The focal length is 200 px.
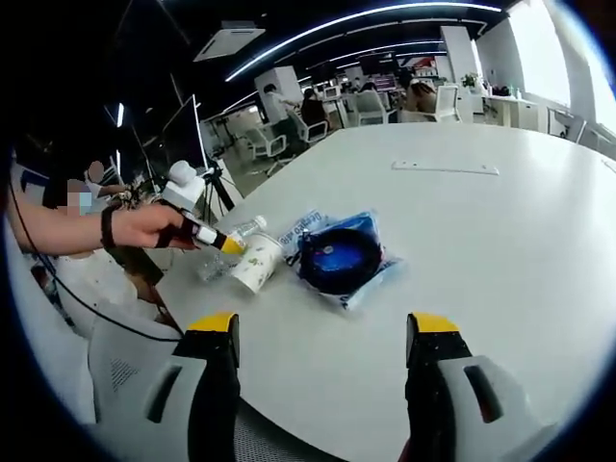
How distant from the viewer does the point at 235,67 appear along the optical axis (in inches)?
147.08

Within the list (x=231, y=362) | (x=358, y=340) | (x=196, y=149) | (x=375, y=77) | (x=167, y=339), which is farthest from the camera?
(x=375, y=77)

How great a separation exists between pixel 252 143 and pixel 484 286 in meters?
3.49

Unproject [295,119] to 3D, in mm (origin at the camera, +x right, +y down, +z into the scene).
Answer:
(-363, -1697, 2943)

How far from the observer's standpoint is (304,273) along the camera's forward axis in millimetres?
272

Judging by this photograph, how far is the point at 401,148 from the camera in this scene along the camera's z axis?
59.5 cm

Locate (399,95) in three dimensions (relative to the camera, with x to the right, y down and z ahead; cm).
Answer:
(115.9, -182.7, 226.9)

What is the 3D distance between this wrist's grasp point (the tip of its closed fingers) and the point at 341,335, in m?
0.11

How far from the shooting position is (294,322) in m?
0.24

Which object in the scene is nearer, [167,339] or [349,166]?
[167,339]

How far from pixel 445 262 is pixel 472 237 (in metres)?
0.07

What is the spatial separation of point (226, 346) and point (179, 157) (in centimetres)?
73.1

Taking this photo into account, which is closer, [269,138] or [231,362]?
[231,362]

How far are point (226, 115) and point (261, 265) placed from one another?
559.5 cm

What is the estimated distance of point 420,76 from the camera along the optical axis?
12.968ft

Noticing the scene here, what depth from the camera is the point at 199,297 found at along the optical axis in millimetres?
322

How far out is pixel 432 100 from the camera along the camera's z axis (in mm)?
1692

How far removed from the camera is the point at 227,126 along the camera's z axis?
442.1cm

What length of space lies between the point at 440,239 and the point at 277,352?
0.28 metres

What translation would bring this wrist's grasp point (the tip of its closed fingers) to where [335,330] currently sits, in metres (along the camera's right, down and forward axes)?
(0.009, 0.067, 0.086)

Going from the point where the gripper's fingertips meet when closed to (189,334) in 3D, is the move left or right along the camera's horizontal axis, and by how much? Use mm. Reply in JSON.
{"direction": "left", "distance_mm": 74}

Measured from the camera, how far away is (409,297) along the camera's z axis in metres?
0.21

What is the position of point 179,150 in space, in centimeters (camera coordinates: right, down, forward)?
(-48.1, -26.1, 55.4)

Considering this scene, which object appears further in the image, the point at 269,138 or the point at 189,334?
the point at 269,138

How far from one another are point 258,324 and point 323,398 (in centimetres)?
13.7

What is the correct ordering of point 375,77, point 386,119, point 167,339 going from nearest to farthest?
1. point 167,339
2. point 386,119
3. point 375,77

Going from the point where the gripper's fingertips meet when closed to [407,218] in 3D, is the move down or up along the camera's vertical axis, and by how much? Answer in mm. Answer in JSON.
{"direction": "up", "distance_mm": 68}
